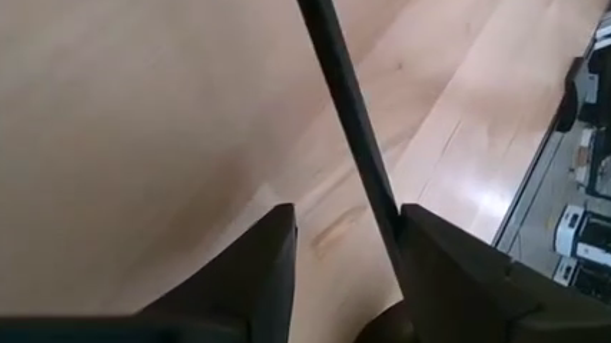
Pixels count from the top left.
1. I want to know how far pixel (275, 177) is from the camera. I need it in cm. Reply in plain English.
About 10.7 cm.
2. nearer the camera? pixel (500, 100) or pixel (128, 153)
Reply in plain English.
Going with pixel (128, 153).
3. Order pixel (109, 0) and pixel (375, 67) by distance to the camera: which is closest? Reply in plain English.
The closer one is pixel (109, 0).
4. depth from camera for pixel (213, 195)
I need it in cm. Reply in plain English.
Its depth is about 9.5 cm.
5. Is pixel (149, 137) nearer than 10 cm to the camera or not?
yep
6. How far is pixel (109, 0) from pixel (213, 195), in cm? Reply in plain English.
Around 4.2 cm.
